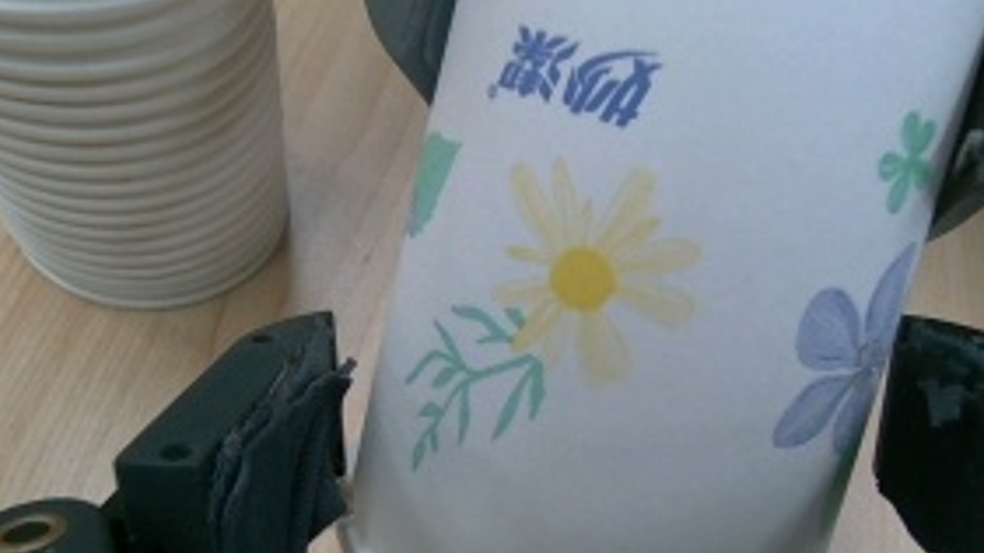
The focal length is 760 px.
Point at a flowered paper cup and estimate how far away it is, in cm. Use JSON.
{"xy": [702, 85], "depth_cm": 6.5}
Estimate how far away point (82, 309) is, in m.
0.20
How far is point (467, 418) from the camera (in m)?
0.08
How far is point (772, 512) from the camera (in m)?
0.08
